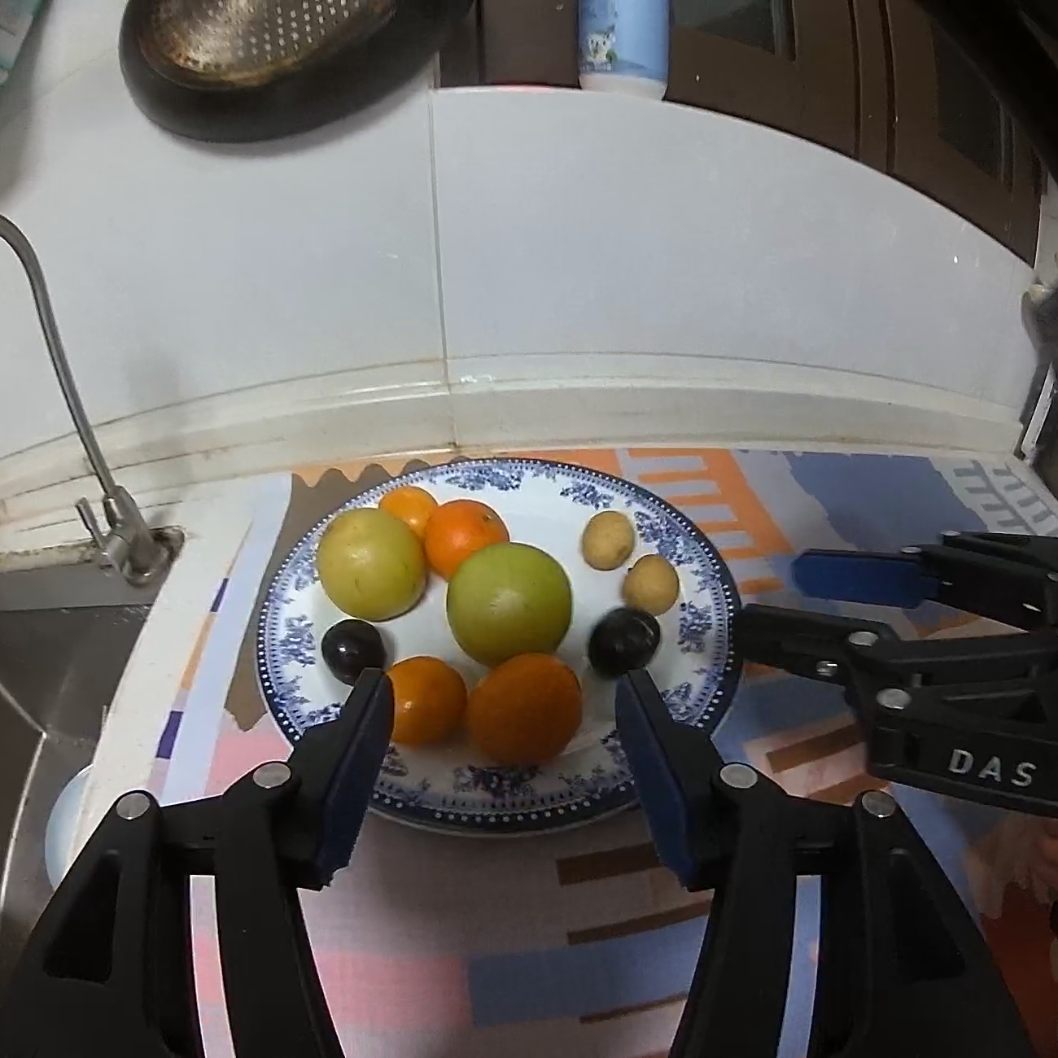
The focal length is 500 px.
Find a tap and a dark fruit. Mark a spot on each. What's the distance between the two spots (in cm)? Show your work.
Tap: pixel (128, 545), depth ≈ 24.7 cm
Dark fruit: pixel (625, 637), depth ≈ 18.5 cm
Gap across the image ≈ 28.2 cm
Depth gap = 24.7 - 18.5 = 6.2 cm
Total distance = √(gap across the image² + depth gap²) = √(28.2² + 6.2²) = 28.9 cm
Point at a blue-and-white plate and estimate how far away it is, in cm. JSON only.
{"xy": [435, 788], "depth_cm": 15.2}
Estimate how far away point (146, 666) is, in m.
0.20
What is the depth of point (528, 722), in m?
0.15
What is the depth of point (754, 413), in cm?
34.1
